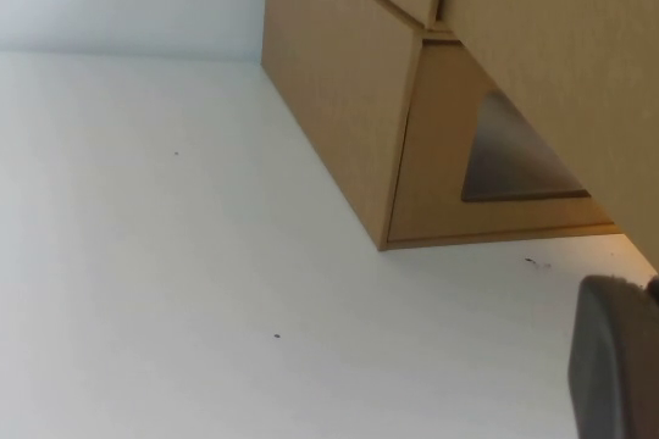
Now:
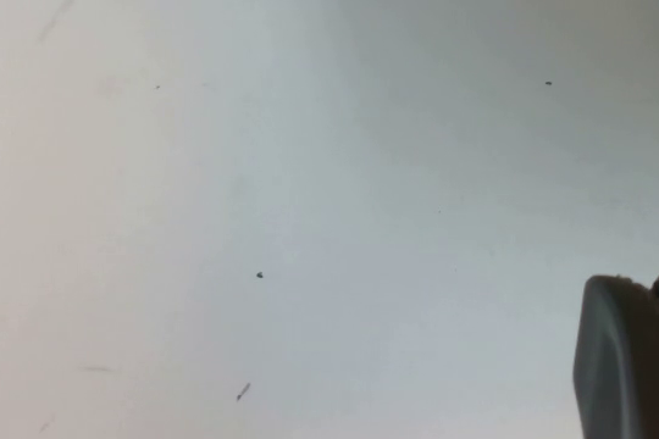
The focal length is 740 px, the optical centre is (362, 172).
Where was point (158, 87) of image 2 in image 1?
out of view
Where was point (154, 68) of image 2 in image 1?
out of view
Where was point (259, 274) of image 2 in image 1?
out of view
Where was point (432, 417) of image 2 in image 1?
out of view
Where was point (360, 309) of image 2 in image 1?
out of view
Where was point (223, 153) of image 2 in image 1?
out of view
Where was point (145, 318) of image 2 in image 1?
out of view
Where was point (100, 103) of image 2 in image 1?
out of view
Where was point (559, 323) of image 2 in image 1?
out of view
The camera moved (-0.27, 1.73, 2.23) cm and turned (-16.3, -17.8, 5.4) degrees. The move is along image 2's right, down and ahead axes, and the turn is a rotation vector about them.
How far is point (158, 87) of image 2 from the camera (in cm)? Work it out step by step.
Match in image 1: out of view, so can't triangulate
Depth ≈ 32.7 cm
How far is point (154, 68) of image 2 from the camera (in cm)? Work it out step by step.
Match in image 1: out of view, so can't triangulate
Depth ≈ 33.8 cm
